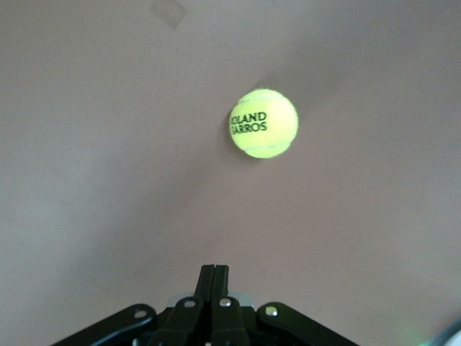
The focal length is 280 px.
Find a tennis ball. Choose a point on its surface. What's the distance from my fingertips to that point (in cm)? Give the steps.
Where the fingertips would meet: at (215, 281), depth ≈ 16.4 cm
Tennis ball: at (263, 120), depth ≈ 27.7 cm
Forward = object depth − fingertip depth = 27.7 − 16.4 = 11.3 cm
Right of the fingertips ≈ 4.1 cm
Down from the fingertips ≈ -11.7 cm
Total distance = √(forward² + right² + down²) = √(11.3² + 4.1² + (-11.7)²) = 16.8 cm
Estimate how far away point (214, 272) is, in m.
0.150
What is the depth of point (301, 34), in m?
0.292
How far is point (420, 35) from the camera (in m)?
0.311
